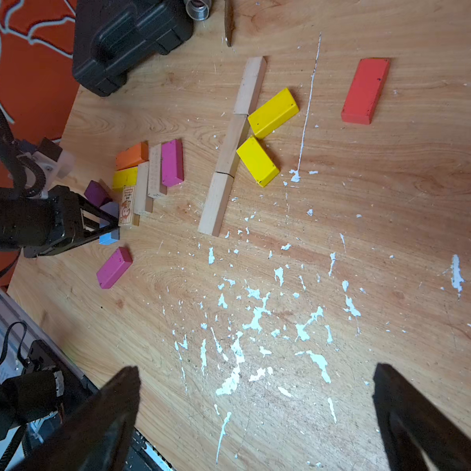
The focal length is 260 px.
### From the camera's view, which side of the red block near (371, 74) faces away from the magenta block near (117, 263), right or left, so a sideways reach there won't hit the magenta block near (117, 263)?
a: right
b: left
a

### In which direction, rightward or leftward from the camera, would a sideways sweep of the magenta block near (117, 263) bring it into contact with the red block near (371, 74)?
a: rightward
b: leftward
a

### Viewed upside down, would the red block near (371, 74) look lower in the photo than the blue block near (109, 238)?
a: yes
b: no
a

